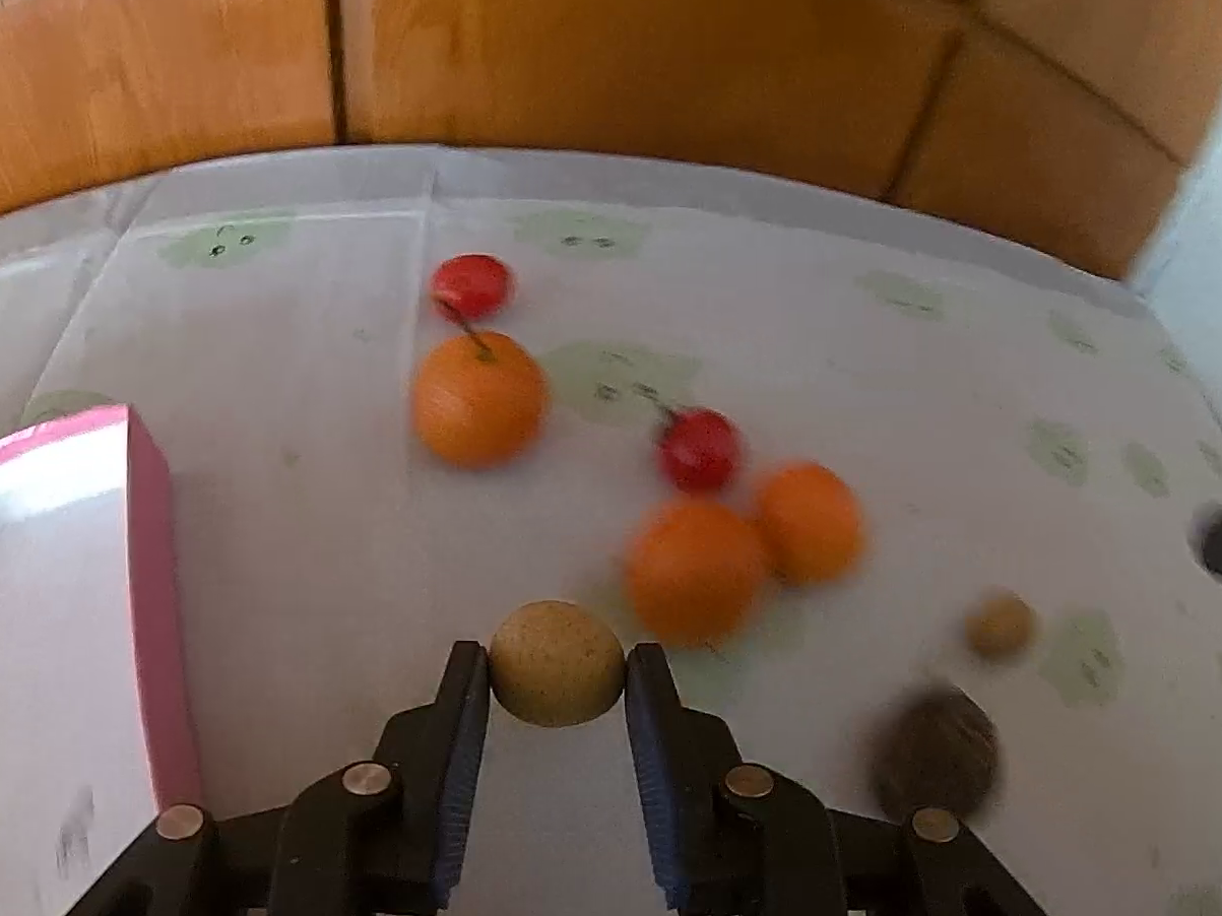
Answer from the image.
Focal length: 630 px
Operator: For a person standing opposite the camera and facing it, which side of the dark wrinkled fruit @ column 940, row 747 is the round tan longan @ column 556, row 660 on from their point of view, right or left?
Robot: Right.
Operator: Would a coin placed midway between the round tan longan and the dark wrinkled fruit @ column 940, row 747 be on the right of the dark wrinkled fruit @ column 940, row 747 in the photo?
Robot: No.
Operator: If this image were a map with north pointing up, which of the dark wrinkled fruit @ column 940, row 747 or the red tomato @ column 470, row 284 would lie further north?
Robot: The red tomato.
